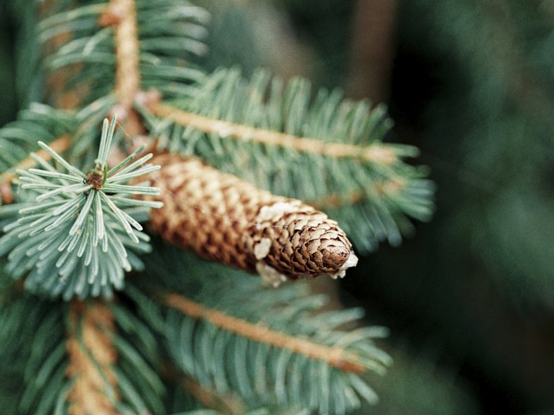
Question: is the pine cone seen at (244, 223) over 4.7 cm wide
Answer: no

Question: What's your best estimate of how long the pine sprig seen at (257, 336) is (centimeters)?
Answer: 10.0 cm

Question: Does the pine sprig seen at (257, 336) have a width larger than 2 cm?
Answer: yes

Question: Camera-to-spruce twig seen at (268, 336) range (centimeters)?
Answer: 31.6 cm

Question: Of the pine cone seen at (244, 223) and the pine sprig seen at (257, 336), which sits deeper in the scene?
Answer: the pine sprig

